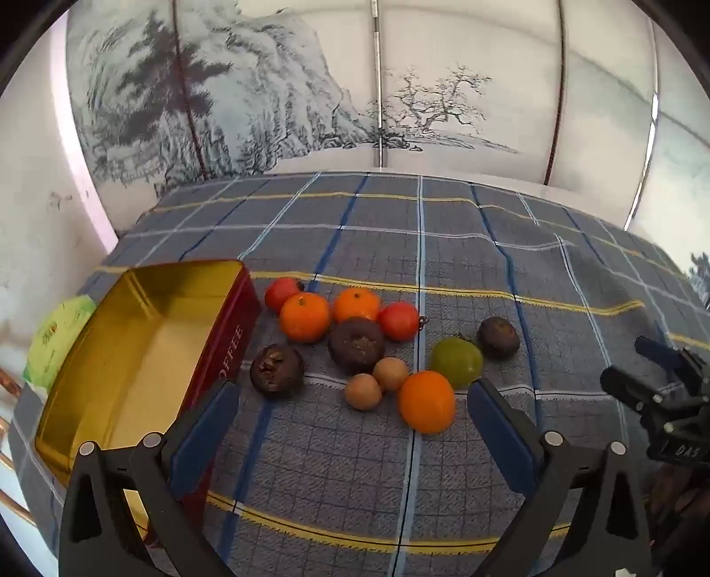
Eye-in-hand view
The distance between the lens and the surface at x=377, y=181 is 46 cm.
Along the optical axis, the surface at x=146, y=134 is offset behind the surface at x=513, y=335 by 28 cm.
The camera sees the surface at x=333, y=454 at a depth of 13 cm.
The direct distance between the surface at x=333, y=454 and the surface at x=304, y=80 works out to 64 cm.
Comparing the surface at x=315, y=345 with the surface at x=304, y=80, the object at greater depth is the surface at x=304, y=80.
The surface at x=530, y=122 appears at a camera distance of 44 cm.
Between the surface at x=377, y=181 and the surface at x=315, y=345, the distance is 38 cm.
